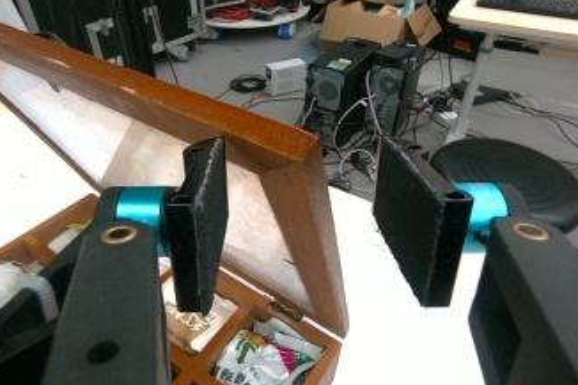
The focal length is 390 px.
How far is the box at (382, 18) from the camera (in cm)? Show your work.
Actual span ≈ 69.5 cm
Edges: (323, 21), (435, 17)
Apparent span = sqrt((435 - 323)^2 + (21 - 17)^2) = 112 px
Distance from the camera = focal length * actual span / apparent span = 390 * 69.5 / 112 = 242.0 cm
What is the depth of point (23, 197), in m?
0.43
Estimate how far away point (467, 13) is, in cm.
107.8
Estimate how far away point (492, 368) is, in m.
0.07
